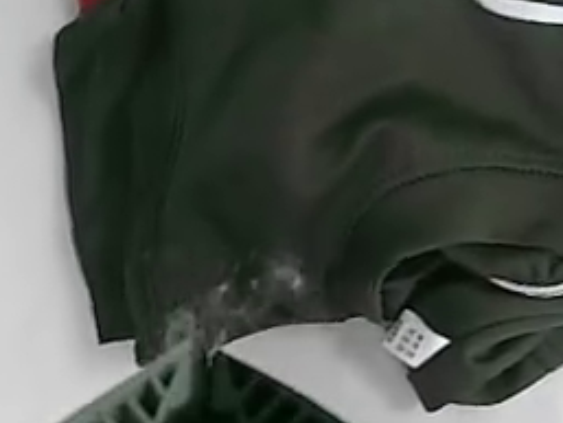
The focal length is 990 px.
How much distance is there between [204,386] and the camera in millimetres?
126

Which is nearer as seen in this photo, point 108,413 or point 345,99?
point 108,413

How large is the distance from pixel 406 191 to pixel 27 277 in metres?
0.146

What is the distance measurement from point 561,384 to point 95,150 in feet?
0.534

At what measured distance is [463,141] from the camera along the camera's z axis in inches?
10.28

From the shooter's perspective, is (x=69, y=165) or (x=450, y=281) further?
(x=69, y=165)

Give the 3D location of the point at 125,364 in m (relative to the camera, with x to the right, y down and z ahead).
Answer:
(-0.051, 0.050, 0.325)

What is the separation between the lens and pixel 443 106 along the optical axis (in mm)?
264

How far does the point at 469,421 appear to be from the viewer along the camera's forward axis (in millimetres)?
296

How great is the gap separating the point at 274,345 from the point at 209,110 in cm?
8.0

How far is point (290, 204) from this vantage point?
26.6cm

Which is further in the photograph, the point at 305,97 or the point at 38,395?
the point at 38,395

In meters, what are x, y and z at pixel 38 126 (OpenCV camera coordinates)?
(-0.085, -0.030, 0.344)

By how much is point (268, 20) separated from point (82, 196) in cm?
9.2

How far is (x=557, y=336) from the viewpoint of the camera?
0.278m

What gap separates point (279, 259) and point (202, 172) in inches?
1.29

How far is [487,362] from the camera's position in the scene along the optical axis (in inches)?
10.91

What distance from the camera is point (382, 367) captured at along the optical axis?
304 mm

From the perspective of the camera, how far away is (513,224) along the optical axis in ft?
0.836

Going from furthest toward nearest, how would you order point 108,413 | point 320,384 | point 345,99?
point 320,384 → point 345,99 → point 108,413

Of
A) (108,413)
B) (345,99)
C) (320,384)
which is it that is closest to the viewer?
(108,413)

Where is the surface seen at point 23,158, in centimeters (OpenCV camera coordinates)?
(-9.0, -1.8, 34.3)

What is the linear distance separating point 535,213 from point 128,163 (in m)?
0.128
